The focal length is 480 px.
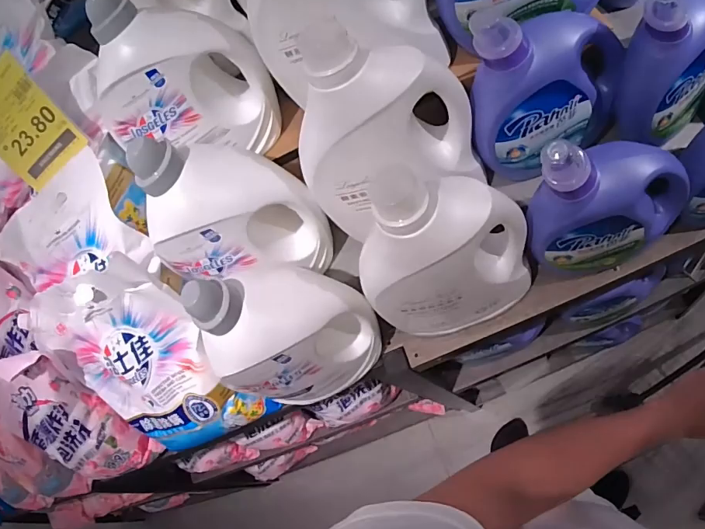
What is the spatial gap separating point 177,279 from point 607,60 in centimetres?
69.0

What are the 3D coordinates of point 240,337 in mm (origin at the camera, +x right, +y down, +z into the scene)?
(-134, 82, 545)

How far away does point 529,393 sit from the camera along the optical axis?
56.72 inches

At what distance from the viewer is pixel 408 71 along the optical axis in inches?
18.04

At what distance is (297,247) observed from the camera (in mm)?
677

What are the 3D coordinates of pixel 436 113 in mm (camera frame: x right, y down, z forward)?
(99, -192, 581)

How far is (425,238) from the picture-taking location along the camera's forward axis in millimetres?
473

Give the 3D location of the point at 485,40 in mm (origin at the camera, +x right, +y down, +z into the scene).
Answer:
(131, -248, 471)

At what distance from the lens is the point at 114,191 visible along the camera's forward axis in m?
0.640

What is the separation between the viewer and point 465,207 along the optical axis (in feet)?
1.555

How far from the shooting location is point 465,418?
146.8cm

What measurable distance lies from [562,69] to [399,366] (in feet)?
1.650

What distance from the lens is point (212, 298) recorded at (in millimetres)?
521

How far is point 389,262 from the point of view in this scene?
0.516 metres

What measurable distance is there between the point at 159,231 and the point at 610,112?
0.643m
